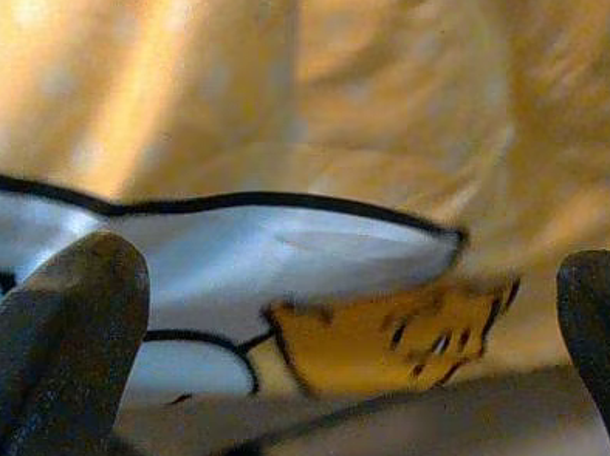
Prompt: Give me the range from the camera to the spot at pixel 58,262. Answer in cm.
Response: 8.7 cm

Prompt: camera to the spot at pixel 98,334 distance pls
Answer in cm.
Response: 8.1 cm

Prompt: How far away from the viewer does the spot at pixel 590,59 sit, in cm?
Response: 21.7 cm

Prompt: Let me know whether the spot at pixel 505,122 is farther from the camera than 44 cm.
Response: no

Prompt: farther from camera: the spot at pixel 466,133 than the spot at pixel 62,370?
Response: yes

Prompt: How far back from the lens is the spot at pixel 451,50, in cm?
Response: 20.3 cm

